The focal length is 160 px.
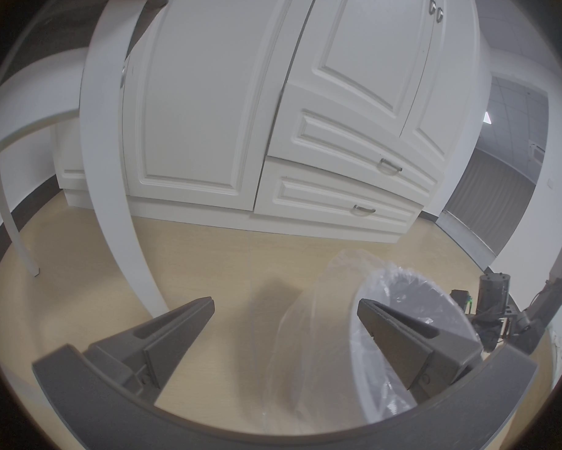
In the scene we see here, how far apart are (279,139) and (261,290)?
37.4 cm

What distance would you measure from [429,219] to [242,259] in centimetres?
239.5

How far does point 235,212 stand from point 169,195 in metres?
0.208

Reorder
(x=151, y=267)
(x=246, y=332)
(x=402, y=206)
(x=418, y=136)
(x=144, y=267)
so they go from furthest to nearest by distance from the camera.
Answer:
(x=402, y=206) → (x=418, y=136) → (x=151, y=267) → (x=246, y=332) → (x=144, y=267)

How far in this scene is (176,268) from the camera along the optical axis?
34.6 cm

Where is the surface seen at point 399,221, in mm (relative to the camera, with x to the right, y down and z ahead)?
(563, -18, 644)

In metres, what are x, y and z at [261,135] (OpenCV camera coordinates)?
(-0.050, -0.220, 0.358)

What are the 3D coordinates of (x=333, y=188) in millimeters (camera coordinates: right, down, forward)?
(165, -117, 484)

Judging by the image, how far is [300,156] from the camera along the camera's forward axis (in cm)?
39.5

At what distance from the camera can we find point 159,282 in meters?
0.300

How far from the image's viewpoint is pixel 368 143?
0.392 meters

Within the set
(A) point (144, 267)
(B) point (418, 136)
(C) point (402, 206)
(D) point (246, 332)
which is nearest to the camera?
(A) point (144, 267)

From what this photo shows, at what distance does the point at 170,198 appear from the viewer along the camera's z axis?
0.412 m

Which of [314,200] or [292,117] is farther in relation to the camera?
[314,200]

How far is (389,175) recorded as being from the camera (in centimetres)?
46.7

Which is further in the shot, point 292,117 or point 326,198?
point 326,198

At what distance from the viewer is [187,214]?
1.519 feet

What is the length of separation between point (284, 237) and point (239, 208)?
7.60 inches

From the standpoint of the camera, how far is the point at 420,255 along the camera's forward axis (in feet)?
2.519

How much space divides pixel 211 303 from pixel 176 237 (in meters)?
0.428

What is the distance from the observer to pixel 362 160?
16.74 inches

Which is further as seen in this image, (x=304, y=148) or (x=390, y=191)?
(x=390, y=191)

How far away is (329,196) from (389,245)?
1.738 feet
